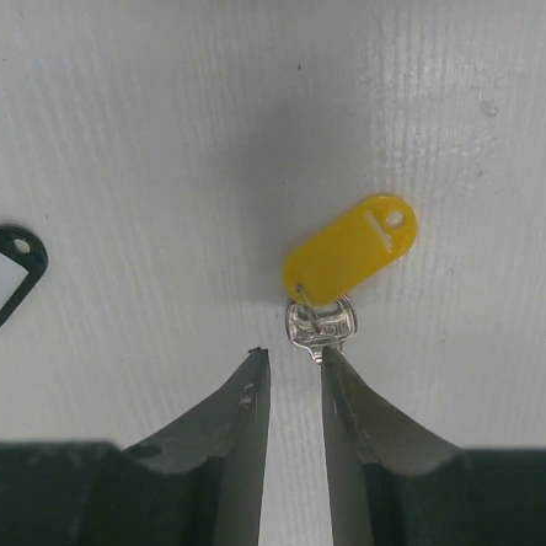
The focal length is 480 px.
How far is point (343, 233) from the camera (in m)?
0.16
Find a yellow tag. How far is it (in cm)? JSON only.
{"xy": [375, 233], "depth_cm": 15.5}
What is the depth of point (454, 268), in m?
0.16
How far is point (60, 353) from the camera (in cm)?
18.4
